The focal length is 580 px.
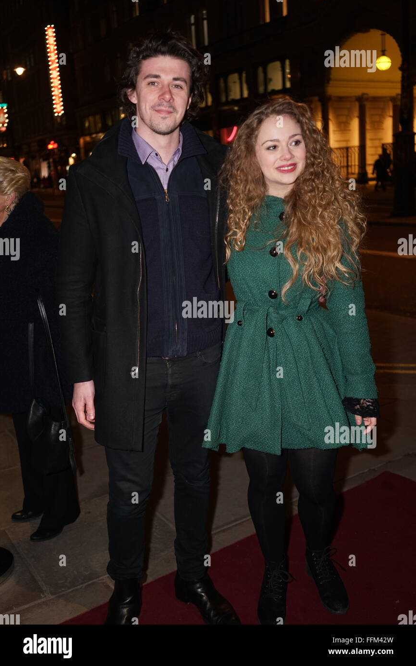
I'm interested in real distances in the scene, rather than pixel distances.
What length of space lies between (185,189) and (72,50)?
55313mm

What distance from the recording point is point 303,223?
2502 millimetres

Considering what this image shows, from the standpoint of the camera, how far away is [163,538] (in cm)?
345

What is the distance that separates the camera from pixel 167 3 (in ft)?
116

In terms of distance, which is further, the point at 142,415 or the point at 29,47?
the point at 29,47

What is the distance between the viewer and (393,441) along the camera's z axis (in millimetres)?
4449

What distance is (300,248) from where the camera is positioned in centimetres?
251

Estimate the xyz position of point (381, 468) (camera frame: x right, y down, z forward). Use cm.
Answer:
(123, 96, 411)

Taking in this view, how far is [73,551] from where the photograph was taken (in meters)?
3.37

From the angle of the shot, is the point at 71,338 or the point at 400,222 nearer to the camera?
the point at 71,338

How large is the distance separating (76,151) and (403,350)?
50947 mm

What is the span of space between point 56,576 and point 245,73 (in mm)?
31352

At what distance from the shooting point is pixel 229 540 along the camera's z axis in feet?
11.0

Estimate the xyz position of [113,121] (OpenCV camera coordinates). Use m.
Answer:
(-7.31, -16.33, 44.53)

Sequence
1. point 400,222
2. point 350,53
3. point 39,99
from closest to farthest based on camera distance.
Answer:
1. point 400,222
2. point 350,53
3. point 39,99

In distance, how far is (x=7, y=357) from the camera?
3.32m

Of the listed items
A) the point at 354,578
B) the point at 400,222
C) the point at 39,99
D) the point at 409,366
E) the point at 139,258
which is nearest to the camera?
the point at 139,258

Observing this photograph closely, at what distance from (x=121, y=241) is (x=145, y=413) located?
0.77 m

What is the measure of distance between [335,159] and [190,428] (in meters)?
1.42

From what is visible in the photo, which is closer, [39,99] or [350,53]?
[350,53]

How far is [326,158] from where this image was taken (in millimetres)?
2599

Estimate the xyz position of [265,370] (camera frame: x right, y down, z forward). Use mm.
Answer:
(255, 168, 2572)

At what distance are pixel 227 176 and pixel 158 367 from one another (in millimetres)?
932
